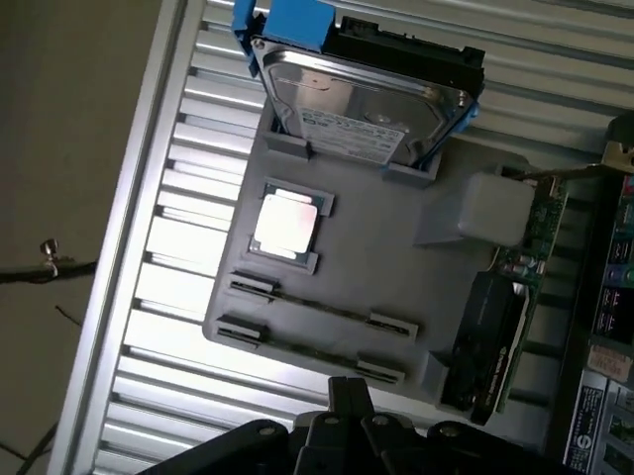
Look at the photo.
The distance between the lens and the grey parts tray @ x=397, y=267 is 31 centimetres.
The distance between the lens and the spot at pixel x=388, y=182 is 31 centimetres.
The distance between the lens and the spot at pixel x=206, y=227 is 32 centimetres.
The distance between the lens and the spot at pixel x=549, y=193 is 23 centimetres.
